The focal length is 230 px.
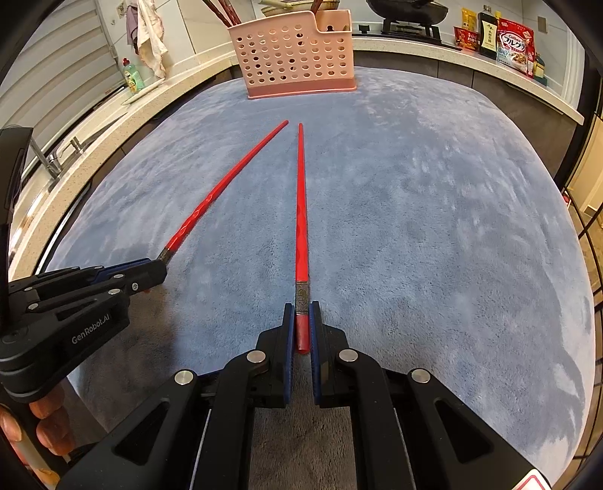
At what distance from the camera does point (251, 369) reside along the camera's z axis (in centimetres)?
6.7

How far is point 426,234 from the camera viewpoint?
14.3 cm

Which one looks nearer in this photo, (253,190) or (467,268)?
(467,268)

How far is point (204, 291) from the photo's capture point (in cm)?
14.5

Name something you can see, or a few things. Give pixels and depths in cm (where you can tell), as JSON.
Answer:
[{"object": "faucet", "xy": [49, 161]}, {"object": "holder", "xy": [297, 56], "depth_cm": 25.7}, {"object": "pan", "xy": [408, 14]}]

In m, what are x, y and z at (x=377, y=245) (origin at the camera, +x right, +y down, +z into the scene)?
(0.048, -0.005, 0.145)

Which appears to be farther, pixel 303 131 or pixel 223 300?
pixel 303 131

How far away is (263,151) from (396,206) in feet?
0.473

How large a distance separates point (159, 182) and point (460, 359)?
12.80 inches

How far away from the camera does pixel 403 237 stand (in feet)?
0.475

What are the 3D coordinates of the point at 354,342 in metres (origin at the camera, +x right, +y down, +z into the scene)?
(0.027, 0.047, 0.116)

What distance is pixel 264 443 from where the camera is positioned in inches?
3.59

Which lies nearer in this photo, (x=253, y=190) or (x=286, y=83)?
(x=253, y=190)

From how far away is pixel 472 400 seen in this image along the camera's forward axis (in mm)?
83

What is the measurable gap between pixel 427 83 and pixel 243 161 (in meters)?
0.392

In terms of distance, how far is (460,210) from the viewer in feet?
0.488

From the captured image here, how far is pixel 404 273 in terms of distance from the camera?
0.433 feet

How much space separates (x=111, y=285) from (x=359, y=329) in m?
0.140
